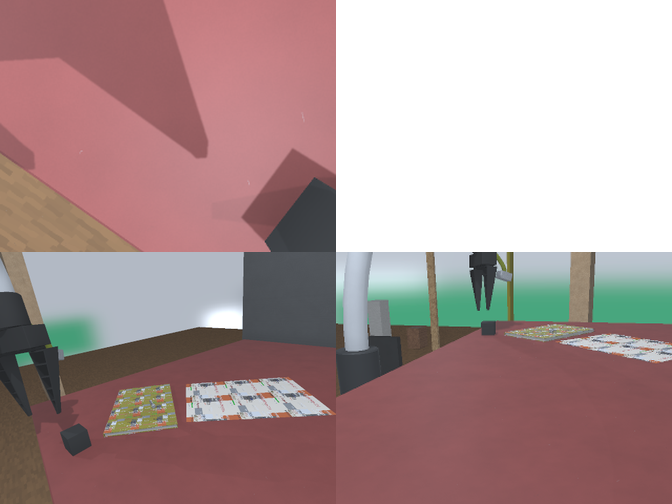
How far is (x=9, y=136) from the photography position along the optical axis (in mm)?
148

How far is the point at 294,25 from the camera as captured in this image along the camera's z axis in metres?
0.149

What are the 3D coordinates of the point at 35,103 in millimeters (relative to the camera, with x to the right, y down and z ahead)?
(-52, -9, 145)

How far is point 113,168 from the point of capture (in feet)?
0.514

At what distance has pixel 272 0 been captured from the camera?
14.6 cm

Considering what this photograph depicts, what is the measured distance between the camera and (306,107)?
0.522 ft

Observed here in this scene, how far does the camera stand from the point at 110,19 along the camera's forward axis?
0.140 metres

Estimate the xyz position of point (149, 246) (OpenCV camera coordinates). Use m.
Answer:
(-0.008, 0.055, 0.169)

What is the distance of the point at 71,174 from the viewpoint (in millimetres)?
155

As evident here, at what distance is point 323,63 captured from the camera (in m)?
0.155

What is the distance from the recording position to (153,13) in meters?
0.142
